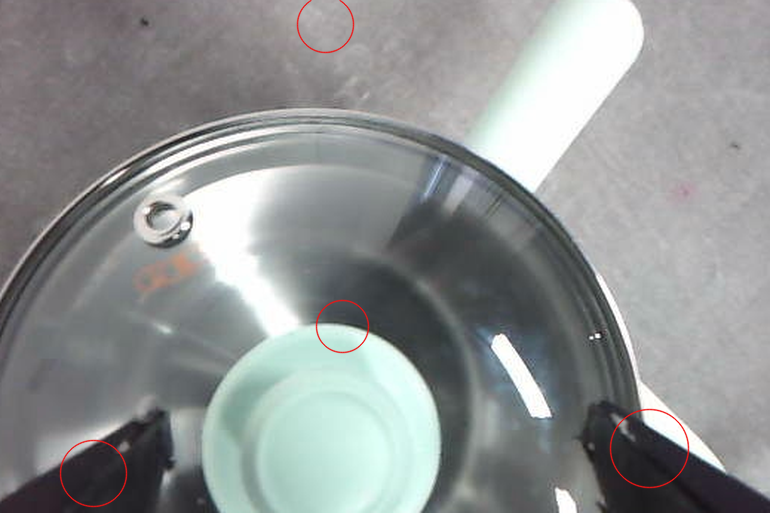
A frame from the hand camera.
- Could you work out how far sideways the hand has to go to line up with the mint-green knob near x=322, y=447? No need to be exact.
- 0.01 m to the left
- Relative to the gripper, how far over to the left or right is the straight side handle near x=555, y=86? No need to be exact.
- 0.05 m to the right
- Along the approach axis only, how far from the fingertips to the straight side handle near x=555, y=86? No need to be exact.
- 0.10 m
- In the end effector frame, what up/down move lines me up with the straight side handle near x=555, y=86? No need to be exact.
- 0.05 m up
